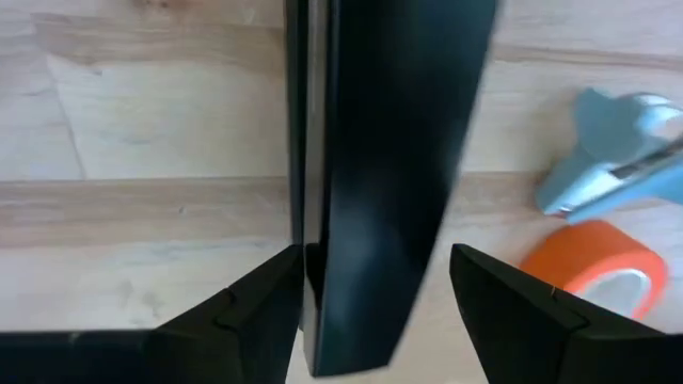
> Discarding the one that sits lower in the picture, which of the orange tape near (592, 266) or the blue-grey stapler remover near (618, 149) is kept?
the blue-grey stapler remover
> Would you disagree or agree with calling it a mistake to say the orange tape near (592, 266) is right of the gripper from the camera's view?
disagree
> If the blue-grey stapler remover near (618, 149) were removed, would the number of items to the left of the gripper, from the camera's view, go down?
no
